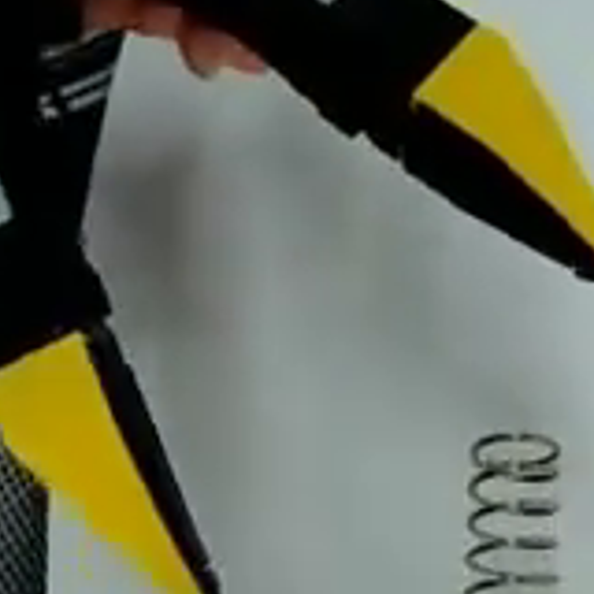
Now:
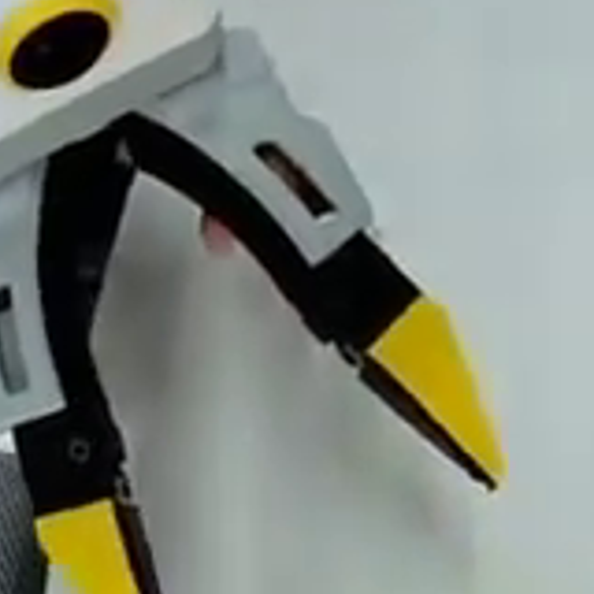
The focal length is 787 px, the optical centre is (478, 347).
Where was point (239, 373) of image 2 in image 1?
[260, 263]
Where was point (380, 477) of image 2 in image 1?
[448, 349]
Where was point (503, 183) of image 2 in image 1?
[535, 19]
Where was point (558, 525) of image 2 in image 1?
out of view
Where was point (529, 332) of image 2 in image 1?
out of view
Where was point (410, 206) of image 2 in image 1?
hidden
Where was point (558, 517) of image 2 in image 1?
out of view
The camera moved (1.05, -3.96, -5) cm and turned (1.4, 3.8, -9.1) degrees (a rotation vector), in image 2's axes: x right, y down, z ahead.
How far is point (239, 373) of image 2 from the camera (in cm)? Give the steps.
Same point in image 1: (260, 263)
Lens distortion: too large to triangulate
Estimated depth ≈ 27.2 cm
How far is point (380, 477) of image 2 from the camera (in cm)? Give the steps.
Same point in image 1: (448, 349)
Lens distortion: small
Corrected for the turn = (448, 349) rotated by (-1.4, -3.8, 9.1) degrees = (394, 359)
Shift in y = 359 - 477 = -118 px
Pixels from centre = 359 - 347 = 12 px
Depth = (focal length · move down - pixels from centre · move ahead) / shift = (787 · (-3.96) - 12 · (-5)) / (-118) = (-3116.52 - (-60)) / (-118) = -3056.52 / (-118) = 25.9 cm
